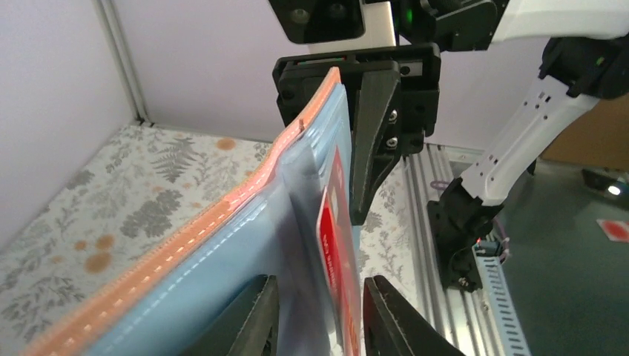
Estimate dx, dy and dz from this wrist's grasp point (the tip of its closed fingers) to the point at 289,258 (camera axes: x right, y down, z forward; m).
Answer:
(-0.010, -0.008, 0.011)

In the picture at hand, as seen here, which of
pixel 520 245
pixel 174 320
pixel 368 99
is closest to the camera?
pixel 174 320

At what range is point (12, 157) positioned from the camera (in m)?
0.534

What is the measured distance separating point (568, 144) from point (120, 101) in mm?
1115

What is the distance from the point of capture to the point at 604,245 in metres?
0.649

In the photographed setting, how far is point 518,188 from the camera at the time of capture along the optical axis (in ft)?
2.480

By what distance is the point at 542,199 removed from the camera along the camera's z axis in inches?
28.93

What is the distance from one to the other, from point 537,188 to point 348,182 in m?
0.793

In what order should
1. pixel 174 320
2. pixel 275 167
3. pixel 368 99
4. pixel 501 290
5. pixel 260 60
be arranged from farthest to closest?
pixel 260 60 > pixel 501 290 > pixel 368 99 > pixel 275 167 > pixel 174 320

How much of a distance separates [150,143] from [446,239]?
2.253 feet

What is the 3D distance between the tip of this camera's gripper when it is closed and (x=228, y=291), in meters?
0.028

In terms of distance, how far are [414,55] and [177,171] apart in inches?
24.91

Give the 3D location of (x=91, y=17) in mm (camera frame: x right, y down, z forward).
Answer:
(-464, -330, 656)

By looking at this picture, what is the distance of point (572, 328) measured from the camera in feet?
1.709

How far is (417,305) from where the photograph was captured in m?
0.532

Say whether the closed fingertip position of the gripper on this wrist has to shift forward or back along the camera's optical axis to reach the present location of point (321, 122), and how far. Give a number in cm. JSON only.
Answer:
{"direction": "forward", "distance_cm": 1.8}

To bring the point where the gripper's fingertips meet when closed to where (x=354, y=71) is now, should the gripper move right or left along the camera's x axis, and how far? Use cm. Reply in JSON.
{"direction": "right", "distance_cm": 2.0}

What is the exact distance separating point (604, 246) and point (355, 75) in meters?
0.764

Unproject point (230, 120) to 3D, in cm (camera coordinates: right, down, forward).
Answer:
(-23.0, -15.2, 86.1)

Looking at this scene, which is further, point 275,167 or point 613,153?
point 613,153

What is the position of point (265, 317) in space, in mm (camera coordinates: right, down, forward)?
(-13, 35, 80)

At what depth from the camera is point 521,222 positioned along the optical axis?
67.8 cm

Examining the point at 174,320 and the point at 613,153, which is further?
the point at 613,153

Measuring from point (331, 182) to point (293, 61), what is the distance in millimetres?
118

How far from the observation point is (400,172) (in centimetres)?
76.9

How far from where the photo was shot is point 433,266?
589 mm

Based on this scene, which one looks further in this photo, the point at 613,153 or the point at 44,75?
the point at 613,153
